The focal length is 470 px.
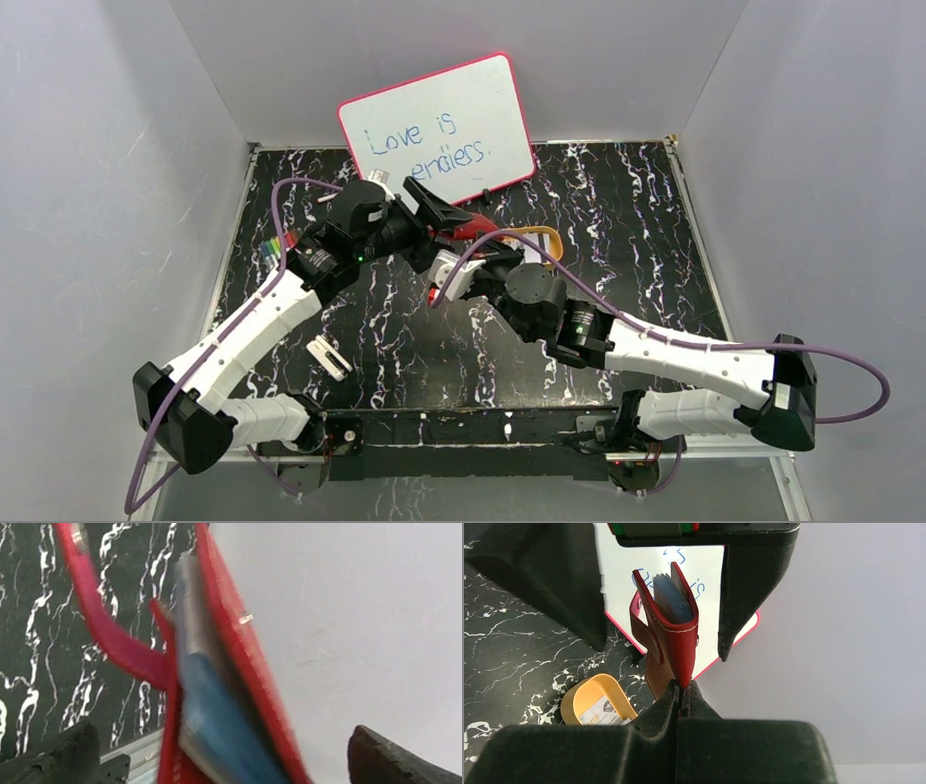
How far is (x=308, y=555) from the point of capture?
0.715m

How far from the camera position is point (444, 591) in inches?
25.52

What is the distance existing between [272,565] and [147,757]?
0.356 meters

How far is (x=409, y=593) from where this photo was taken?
26.23 inches

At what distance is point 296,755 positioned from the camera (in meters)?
0.104

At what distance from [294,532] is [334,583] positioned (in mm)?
100

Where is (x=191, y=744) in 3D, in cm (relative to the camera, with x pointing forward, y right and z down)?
(10.2, -0.9, 2.0)

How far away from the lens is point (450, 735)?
662mm

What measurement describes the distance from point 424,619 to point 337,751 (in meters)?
0.238

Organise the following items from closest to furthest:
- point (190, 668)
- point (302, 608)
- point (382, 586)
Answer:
1. point (190, 668)
2. point (382, 586)
3. point (302, 608)

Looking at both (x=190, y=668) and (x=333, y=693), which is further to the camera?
(x=333, y=693)

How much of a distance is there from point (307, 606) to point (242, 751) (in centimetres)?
63.8

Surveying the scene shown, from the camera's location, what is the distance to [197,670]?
0.318ft

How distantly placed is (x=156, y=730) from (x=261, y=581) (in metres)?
0.287

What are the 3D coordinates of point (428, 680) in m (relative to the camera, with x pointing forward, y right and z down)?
(0.666, 0.282, 0.039)

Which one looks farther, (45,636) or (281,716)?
(45,636)

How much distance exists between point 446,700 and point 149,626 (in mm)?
429

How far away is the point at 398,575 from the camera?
0.669 meters

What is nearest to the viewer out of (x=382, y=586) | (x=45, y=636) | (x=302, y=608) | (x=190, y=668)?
(x=190, y=668)

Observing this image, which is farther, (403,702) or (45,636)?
(403,702)

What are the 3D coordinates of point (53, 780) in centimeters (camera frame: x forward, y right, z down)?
(9.9, -3.8, 2.7)

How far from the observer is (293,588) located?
72.9 cm

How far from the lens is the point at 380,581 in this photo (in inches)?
26.74
